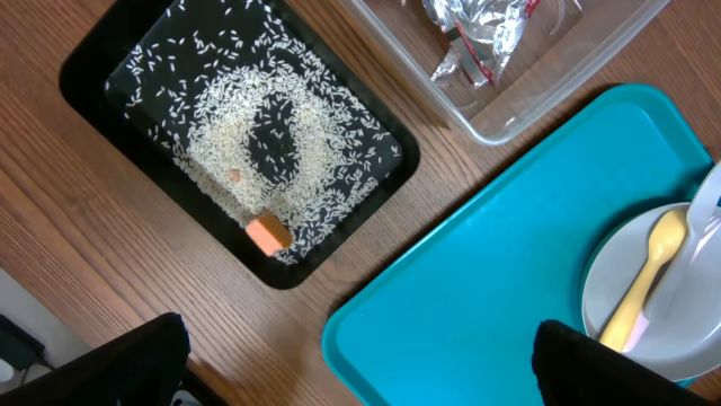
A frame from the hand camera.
Measured left/right from the fingertips, the orange cube at 266,230 sits eighty-four millimetres to the left.
The approach-axis offset between the TCP and the orange cube at 266,230 is two hundred seven millimetres.
Only counting the approach direction, the black tray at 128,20 is forward of the fingertip plane by two hundred seventy-three millimetres.
The TCP must translate sideways to align with the black tray, by one hundred ninety-eight millimetres to the left.
In the wrist camera frame, the gripper points at the black tray by going up.
